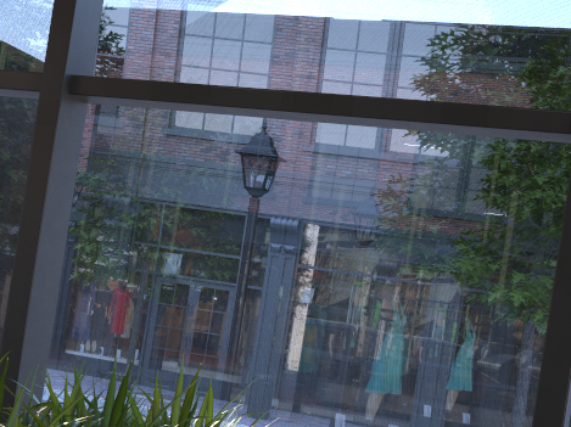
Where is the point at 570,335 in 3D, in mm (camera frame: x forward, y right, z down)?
(3501, 927, 396)

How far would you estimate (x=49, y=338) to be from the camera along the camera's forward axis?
4.36 meters

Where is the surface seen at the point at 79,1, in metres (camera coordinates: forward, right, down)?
(4.34, -0.81, -0.83)

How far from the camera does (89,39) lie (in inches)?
175

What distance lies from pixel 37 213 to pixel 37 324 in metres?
0.44

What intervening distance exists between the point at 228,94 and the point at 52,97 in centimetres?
73

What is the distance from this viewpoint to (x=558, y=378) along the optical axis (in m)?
3.49

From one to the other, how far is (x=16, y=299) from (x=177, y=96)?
3.33 feet

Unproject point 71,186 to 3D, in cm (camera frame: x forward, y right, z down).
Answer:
(441, -87, -11)

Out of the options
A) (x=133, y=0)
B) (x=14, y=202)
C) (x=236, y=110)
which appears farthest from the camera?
(x=14, y=202)

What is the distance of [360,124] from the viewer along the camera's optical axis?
13.2 ft

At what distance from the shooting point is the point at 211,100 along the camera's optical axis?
4.11m

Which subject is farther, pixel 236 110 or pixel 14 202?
pixel 14 202

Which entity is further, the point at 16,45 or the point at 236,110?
the point at 16,45

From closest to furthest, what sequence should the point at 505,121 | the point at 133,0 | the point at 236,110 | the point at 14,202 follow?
the point at 505,121, the point at 236,110, the point at 133,0, the point at 14,202

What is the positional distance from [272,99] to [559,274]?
4.05 ft

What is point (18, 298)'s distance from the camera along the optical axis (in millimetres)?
4218

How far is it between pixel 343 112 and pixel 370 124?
0.13 meters

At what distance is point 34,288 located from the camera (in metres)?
4.22

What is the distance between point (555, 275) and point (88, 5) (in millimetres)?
2147

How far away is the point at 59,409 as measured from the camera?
8.94 ft

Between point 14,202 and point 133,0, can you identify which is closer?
point 133,0

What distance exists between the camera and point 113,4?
177 inches
